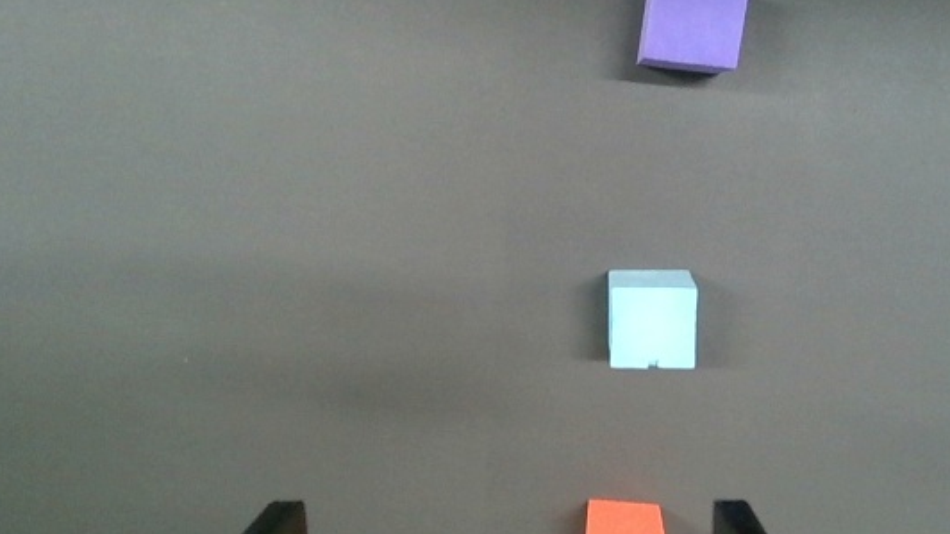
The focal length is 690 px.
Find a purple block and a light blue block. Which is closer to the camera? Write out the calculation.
Purple block: pixel (693, 2), depth ≈ 44.4 cm
Light blue block: pixel (650, 300), depth ≈ 49.2 cm
Compare the depths: 44.4 < 49.2
Closer: purple block
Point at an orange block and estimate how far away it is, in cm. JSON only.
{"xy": [622, 529], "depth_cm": 55.1}
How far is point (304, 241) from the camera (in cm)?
55.5
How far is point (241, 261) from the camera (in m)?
0.562
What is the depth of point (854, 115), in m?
0.507
